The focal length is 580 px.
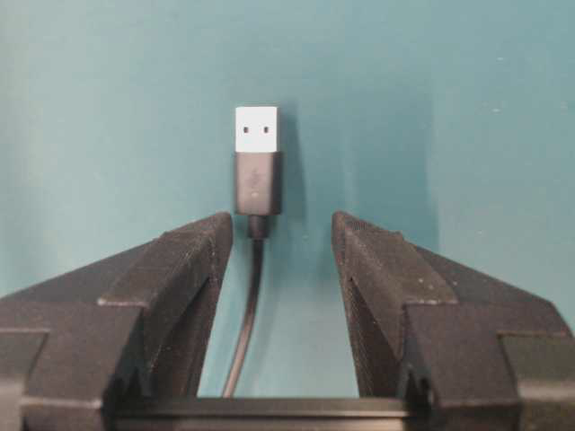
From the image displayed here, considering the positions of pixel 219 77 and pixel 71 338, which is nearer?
pixel 71 338

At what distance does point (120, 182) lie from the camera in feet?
0.55

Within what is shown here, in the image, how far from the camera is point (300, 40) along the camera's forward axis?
160mm

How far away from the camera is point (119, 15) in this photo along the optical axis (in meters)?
0.16

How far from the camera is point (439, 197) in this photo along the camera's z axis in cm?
16.7

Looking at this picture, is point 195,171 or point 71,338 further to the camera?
point 195,171

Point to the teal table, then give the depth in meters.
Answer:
(467, 108), 0.163 meters

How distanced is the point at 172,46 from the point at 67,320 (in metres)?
0.10

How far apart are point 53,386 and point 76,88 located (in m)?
0.12

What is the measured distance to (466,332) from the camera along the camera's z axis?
7.7 cm

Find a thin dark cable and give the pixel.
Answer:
(248, 333)

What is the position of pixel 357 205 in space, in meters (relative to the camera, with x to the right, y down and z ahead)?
(0.021, -0.005, 0.167)

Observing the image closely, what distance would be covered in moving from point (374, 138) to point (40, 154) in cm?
9.4

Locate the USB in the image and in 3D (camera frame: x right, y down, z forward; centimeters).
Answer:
[257, 159], at (-0.7, -1.7, 15.2)

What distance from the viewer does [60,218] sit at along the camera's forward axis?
0.550 feet

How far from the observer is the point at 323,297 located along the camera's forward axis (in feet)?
0.56

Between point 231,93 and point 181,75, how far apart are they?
0.01 m

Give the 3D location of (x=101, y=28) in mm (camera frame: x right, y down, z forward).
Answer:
(-50, -54, 160)

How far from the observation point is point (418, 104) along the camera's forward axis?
0.535 ft
